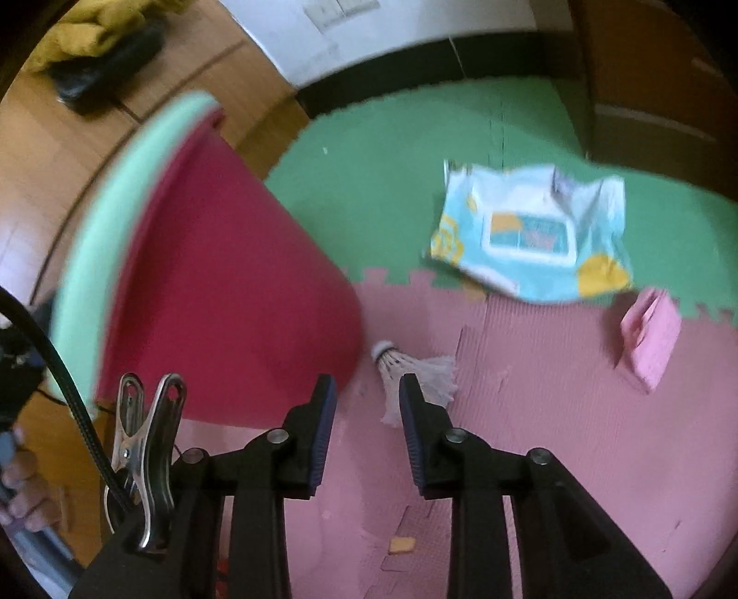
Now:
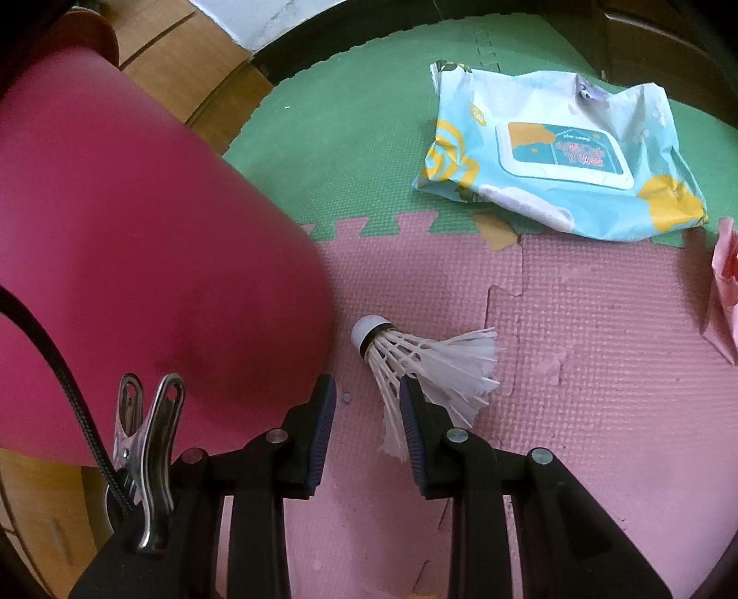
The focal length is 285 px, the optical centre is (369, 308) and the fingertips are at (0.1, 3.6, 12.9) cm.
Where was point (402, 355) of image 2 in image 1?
[399, 368]
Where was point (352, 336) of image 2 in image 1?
[371, 352]
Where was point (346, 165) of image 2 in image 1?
[374, 219]
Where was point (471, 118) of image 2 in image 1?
[467, 208]
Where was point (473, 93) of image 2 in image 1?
[471, 188]
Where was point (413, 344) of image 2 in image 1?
[406, 361]
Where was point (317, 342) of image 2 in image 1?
[350, 353]
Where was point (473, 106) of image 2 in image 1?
[469, 198]
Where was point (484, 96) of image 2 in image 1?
[479, 191]
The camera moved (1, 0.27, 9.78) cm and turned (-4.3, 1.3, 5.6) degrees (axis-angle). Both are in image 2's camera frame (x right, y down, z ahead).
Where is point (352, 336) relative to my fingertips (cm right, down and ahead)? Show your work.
Same point in image 1: (371, 352)
Lens distortion: small
Corrected for the turn = (371, 352) rotated by (4.3, -1.3, -5.6) degrees = (368, 330)
Disparity in x = 368 - 352 = 16 px
Pixels from centre = 368 - 369 = -1 px
Depth = (focal length · move right - pixels from centre · move ahead) / disparity = (285 · 1 - (-1) · 9.78) / 16 = (285 - (-9.78)) / 16 = 294.78 / 16 = 18.4 cm
Right of the camera = (x - centre x) · depth / focal length = (352 - 369) · 18.4 / 285 = -1.1 cm
Down from the camera = (y - centre y) · depth / focal length = (336 - 308) · 18.4 / 285 = 1.8 cm
From the fingertips = (right, down, depth) - fingertips = (-1.1, 1.8, 18.4) - (0.1, 3.6, 12.9) = (-1.2, -1.8, 5.5) cm
If I closed now, would that point be between the fingertips? no
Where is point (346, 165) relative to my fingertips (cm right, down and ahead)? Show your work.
Same point in image 1: (374, 219)
Lens distortion: too large to triangulate
Estimated depth ≈ 26.2 cm
Right of the camera ≈ -2.4 cm
Down from the camera ≈ -14.6 cm
From the fingertips = (right, down, depth) - fingertips = (-2.4, -14.6, 26.2) - (0.1, 3.6, 12.9) = (-2.5, -18.2, 13.3) cm
If I closed now, would that point be between the fingertips? no
